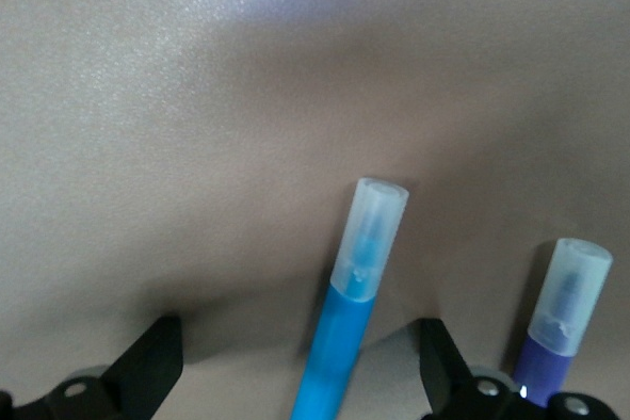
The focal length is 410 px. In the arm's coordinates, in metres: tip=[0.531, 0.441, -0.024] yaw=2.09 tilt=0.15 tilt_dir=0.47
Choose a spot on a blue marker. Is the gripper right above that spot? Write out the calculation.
Blue marker: pixel (346, 337)
Spot straight below the gripper: (305, 328)
Gap right in the picture ≈ 0.015 m
Gap up in the picture ≈ 0.017 m (measured parallel to the ground, though from here the point appears below the landing spot)
Picture right, in the arm's axes = (cos(yaw), sin(yaw)) = (cos(2.09), sin(2.09)) = (-0.496, 0.868)
Picture up, in the arm's axes = (-sin(yaw), cos(yaw)) = (-0.868, -0.496)
Move = gap right × picture right + gap up × picture up = 0.015 × (-0.496, 0.868) + 0.017 × (-0.868, -0.496) = (-0.022, 0.005) m
New position = tip + move = (0.531, 0.441) + (-0.022, 0.005) = (0.509, 0.446) m
Distance to move = √((-0.022)² + 0.005²) = 0.023 m
Lined up (within 0.02 m)? 0.023 ≥ 0.02, so no
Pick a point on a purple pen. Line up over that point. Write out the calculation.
Purple pen: pixel (560, 332)
Spot straight below the gripper: (305, 328)
Gap right in the picture ≈ 0.084 m
Gap up in the picture ≈ 0.018 m
Picture right, in the arm's axes = (cos(yaw), sin(yaw)) = (cos(2.09), sin(2.09)) = (-0.496, 0.868)
Picture up, in the arm's axes = (-sin(yaw), cos(yaw)) = (-0.868, -0.496)
Move = gap right × picture right + gap up × picture up = 0.084 × (-0.496, 0.868) + 0.018 × (-0.868, -0.496) = (-0.057, 0.064) m
New position = tip + move = (0.531, 0.441) + (-0.057, 0.064) = (0.474, 0.505) m
Distance to move = √((-0.057)² + 0.064²) = 0.086 m
Lined up before moving (within 0.02 m)? 0.086 ≥ 0.02, so no
